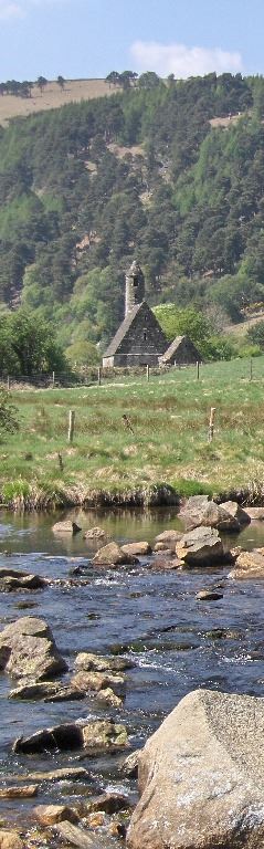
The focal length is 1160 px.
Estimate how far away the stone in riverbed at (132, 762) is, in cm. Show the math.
Edges: (136, 750), (133, 779)
Real span ≈ 35.1 cm
Span in pixels = √((136 − 133)² + (779 − 750)²) = 29 px
Distance = focal length × real span / span in pixels = 1160 × 35.1 / 29 = 1404.0 cm
